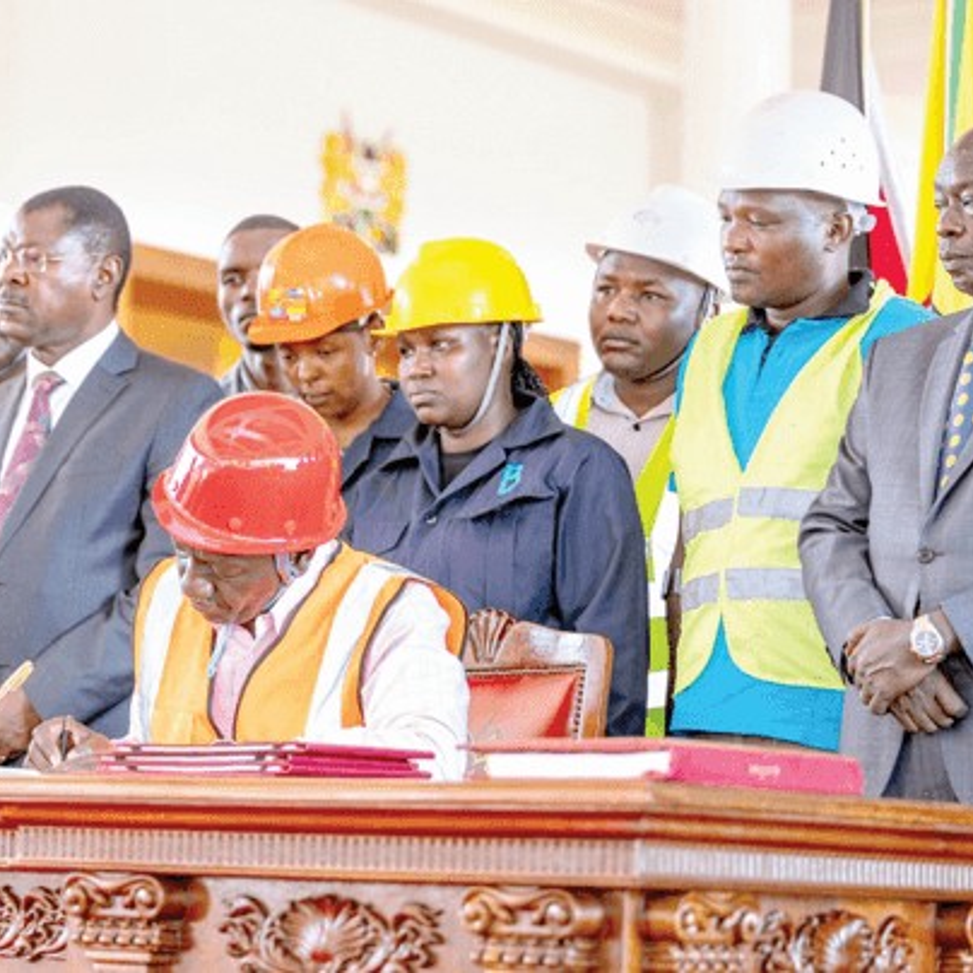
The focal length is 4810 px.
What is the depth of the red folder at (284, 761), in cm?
532.2
